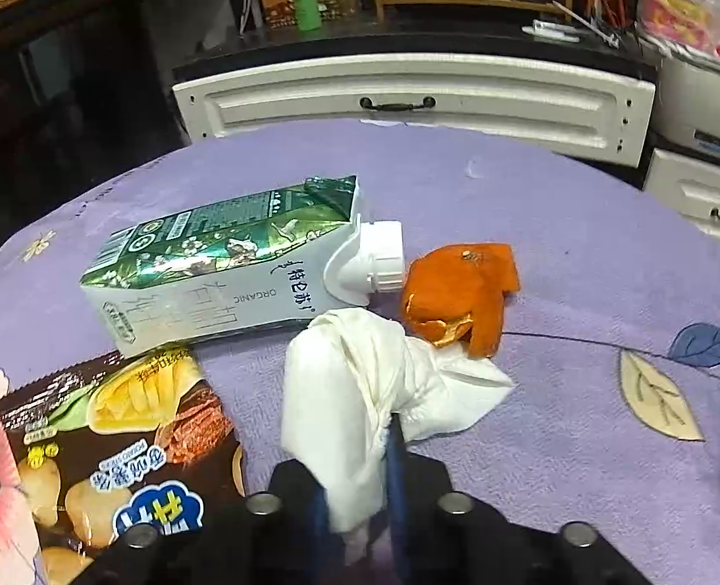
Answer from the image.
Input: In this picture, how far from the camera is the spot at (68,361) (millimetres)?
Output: About 178 mm.
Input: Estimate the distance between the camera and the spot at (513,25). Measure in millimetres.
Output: About 533 mm.
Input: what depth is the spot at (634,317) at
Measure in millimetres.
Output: About 158 mm.
